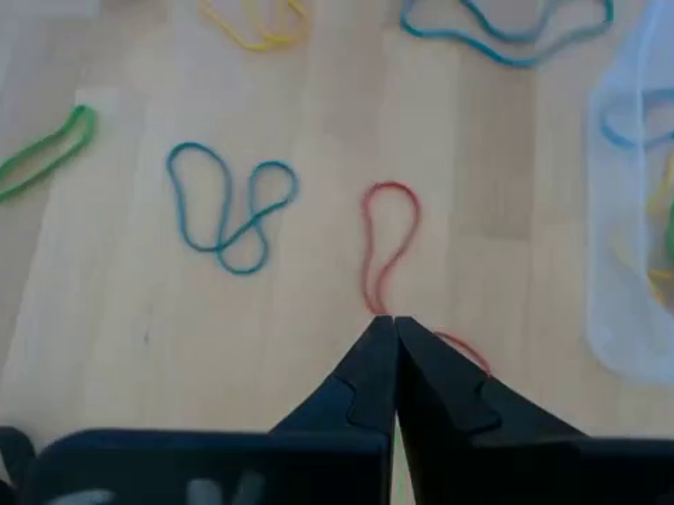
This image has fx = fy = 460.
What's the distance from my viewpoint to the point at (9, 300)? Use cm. 25.1 cm.
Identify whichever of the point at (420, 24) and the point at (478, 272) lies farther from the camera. The point at (420, 24).
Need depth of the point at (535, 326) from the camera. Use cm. 24.3 cm.
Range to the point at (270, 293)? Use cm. 24.9 cm.
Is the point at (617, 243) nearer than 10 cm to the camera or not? No.
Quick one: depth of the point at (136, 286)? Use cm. 25.2 cm.
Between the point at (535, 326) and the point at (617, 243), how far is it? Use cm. 6.8 cm.
